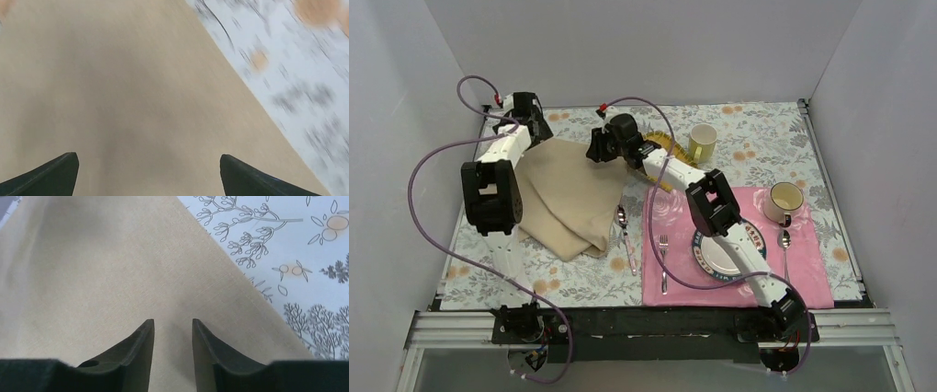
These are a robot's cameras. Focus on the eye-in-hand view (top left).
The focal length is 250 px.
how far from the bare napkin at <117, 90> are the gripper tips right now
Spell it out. Eight centimetres.
